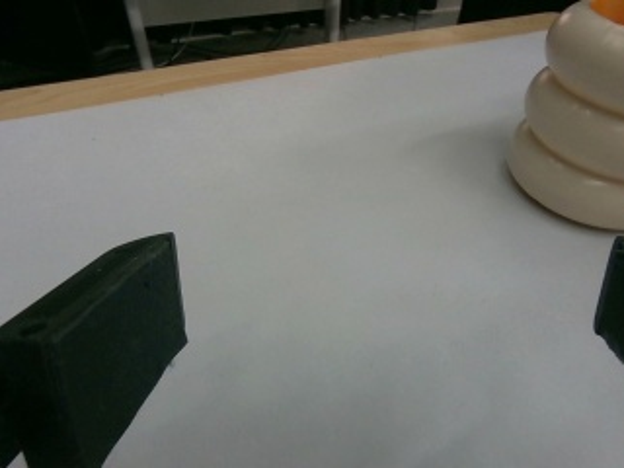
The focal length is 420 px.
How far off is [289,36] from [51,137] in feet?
6.672

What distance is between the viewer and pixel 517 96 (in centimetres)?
34.5

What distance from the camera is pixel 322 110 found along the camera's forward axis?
12.50 inches

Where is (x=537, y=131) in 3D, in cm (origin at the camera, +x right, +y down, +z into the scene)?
(12.4, -5.7, 22.3)

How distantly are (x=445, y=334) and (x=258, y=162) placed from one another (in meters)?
0.154

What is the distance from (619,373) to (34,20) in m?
1.768

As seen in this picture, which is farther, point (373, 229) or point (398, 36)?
point (398, 36)

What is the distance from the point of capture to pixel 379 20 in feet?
7.751

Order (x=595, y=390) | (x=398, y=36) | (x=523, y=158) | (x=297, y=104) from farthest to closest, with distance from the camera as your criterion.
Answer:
1. (x=398, y=36)
2. (x=297, y=104)
3. (x=523, y=158)
4. (x=595, y=390)

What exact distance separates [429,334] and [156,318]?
127 mm

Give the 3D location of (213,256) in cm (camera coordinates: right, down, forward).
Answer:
(-4.7, 1.1, 20.9)

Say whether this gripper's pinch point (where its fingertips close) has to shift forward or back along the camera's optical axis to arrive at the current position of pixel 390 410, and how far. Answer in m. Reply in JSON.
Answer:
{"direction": "forward", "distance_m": 0.041}

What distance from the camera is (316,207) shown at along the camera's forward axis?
0.237 metres

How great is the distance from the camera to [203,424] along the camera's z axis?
0.495ft

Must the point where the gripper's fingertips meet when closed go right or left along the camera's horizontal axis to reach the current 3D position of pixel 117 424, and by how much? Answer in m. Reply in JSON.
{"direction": "left", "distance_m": 0.051}

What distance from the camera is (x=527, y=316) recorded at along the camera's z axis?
183 mm

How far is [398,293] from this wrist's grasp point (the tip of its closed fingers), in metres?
0.086

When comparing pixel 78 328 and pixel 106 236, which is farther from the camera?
pixel 106 236

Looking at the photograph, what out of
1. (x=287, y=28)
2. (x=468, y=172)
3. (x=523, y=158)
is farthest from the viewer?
(x=287, y=28)

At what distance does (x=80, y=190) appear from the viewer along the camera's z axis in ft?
0.801

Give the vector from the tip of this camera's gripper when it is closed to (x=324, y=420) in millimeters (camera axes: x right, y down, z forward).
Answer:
(-15, 59, 39)

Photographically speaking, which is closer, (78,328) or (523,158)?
(78,328)

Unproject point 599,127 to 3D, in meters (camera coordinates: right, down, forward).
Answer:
(0.140, -0.052, 0.193)

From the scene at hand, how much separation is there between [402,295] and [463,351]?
3.7 cm

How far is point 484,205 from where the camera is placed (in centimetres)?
24.0

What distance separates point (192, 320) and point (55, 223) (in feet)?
0.322

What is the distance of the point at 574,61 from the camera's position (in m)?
0.190
